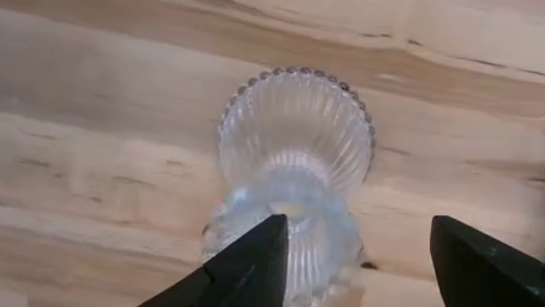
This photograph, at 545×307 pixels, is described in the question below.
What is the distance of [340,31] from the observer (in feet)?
0.53

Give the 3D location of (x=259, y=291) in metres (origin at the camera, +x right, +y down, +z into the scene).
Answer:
(-0.002, 0.026, 0.076)

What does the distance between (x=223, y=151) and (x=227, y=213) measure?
29 millimetres

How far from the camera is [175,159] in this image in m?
0.19

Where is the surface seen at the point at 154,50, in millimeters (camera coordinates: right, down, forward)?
(-48, -42, 172)

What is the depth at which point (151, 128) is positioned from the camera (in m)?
0.18

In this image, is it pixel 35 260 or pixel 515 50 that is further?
pixel 35 260

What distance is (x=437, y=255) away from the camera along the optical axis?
0.312 ft

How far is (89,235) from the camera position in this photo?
0.20m

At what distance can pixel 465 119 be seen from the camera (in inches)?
6.61

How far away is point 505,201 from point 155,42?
170 mm

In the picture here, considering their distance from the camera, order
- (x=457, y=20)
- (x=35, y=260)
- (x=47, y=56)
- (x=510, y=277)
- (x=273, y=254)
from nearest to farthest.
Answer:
(x=510, y=277), (x=273, y=254), (x=457, y=20), (x=47, y=56), (x=35, y=260)

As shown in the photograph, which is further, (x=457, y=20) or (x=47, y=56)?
(x=47, y=56)

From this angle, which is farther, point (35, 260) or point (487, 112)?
point (35, 260)

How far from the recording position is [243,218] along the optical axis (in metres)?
0.19

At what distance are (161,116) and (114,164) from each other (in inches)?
1.24

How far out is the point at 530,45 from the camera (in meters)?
0.16

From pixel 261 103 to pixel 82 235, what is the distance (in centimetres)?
10.8

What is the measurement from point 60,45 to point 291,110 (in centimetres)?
9.7

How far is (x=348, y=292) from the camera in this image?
198 millimetres

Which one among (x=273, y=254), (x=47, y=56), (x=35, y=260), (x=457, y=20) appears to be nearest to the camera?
(x=273, y=254)

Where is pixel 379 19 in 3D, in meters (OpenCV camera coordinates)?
(0.044, -0.055, 0.159)

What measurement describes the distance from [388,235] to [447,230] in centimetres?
10.1
